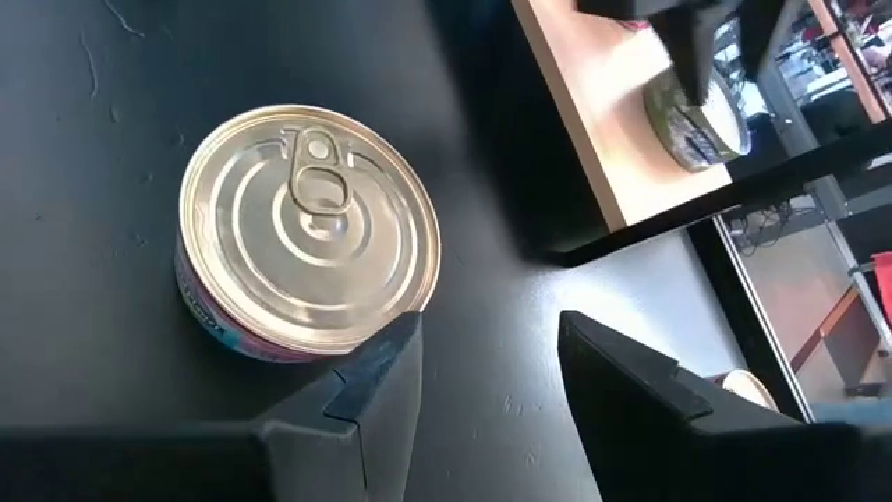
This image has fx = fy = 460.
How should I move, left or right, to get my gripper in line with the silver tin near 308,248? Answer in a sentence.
The silver tin near 308,248 lies to the gripper's left.
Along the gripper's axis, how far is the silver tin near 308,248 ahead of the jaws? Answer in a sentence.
The approach-axis offset between the TCP and the silver tin near 308,248 is 3 cm.
